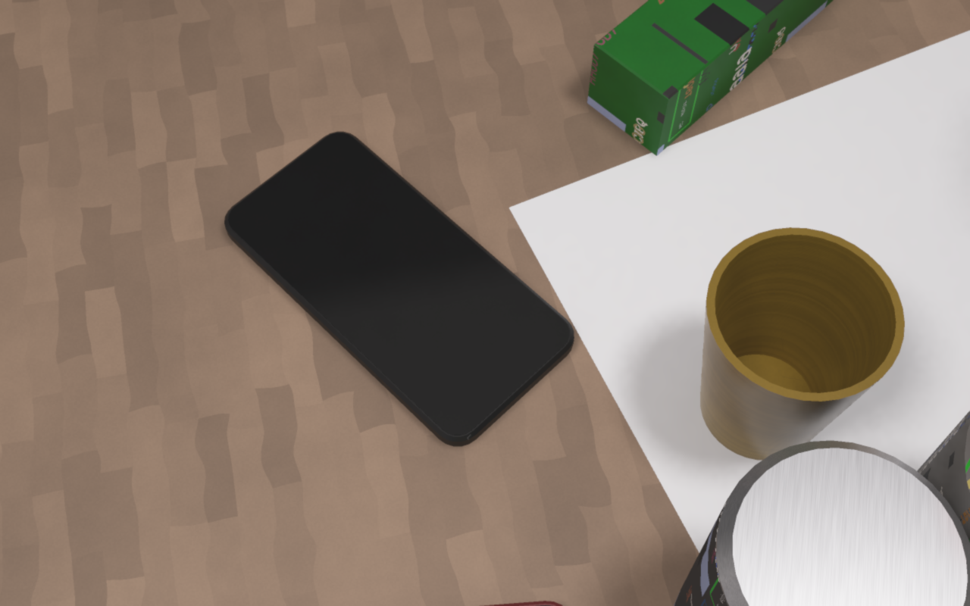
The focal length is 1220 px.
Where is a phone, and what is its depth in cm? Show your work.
Location: (401, 286)
Opposite edges: (340, 343), (454, 223)
Apparent size = √((454 − 340)² + (343 − 223)²) = 166 px
Actual size ≈ 7.2 cm
Distance from the camera = focal length × actual size ÷ apparent size = 1220 × 7.2 ÷ 166 = 52.9 cm
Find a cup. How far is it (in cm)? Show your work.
Location: (793, 338)
Opposite edges: (700, 406), (870, 257)
Apparent size = √((870 − 700)² + (406 − 257)²) = 226 px
Actual size ≈ 8.7 cm
Distance from the camera = focal length × actual size ÷ apparent size = 1220 × 8.7 ÷ 226 = 47.0 cm
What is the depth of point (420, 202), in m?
0.52
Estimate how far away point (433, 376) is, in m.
0.48
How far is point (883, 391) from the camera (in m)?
0.49
